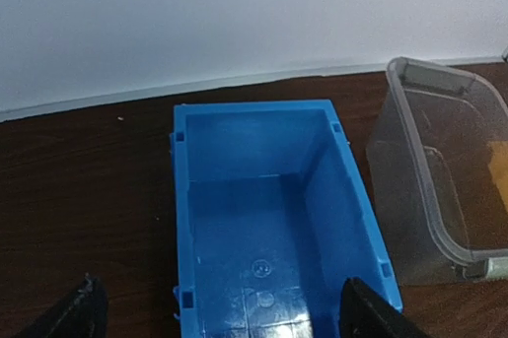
Operator: How far does the hand need to go straight ahead to be even with the blue bin at (275, 220)? Answer in cm.
Robot: About 21.2 centimetres.
Operator: hmm, the blue bin at (275, 220)... left of my hand or right?
Robot: Right.
